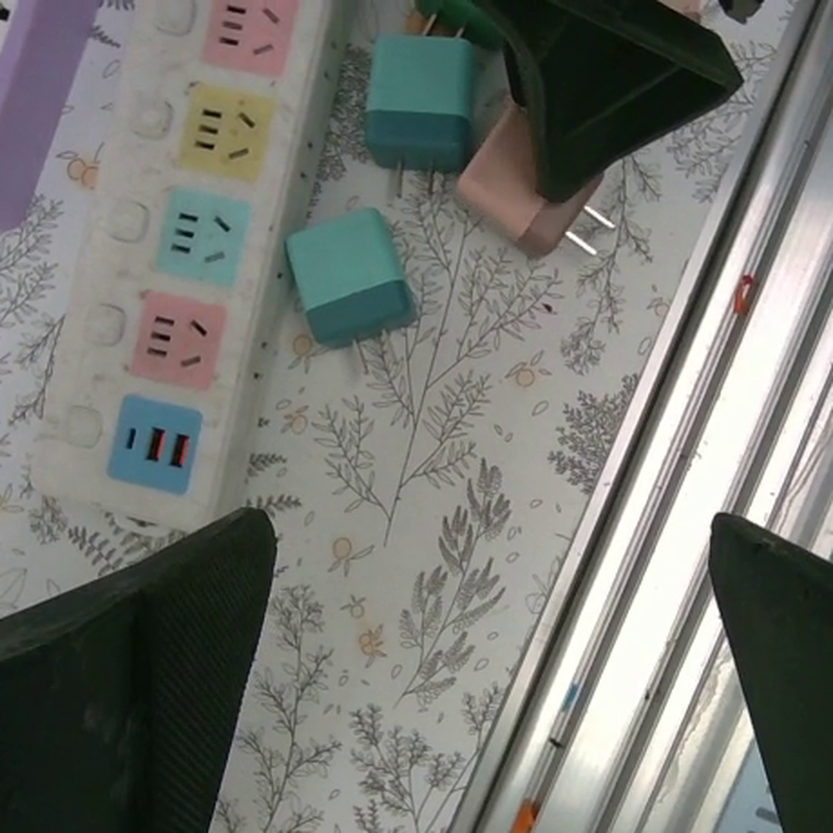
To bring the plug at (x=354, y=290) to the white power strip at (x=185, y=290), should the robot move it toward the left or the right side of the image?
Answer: left
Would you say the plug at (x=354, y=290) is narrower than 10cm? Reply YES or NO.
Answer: YES
